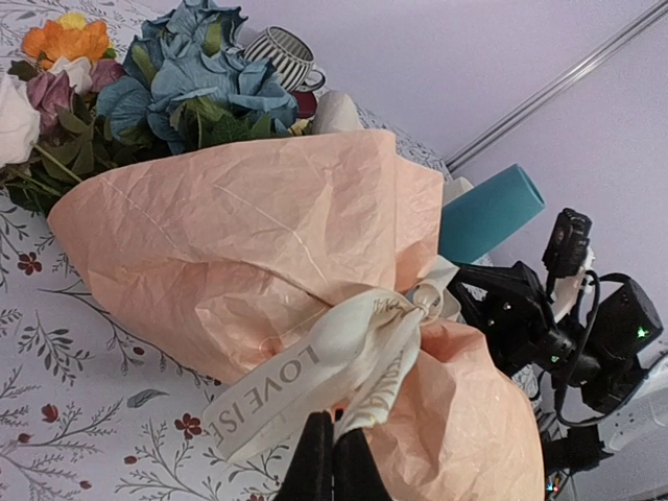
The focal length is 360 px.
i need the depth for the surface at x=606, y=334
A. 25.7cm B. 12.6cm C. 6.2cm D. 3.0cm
A
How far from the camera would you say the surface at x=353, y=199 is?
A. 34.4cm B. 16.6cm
B
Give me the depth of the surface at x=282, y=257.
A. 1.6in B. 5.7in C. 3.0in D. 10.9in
B
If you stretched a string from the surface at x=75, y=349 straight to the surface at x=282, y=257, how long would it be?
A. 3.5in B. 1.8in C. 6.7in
C
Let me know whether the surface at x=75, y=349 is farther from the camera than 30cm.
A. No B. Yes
A
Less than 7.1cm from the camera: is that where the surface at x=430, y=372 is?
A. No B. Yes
A
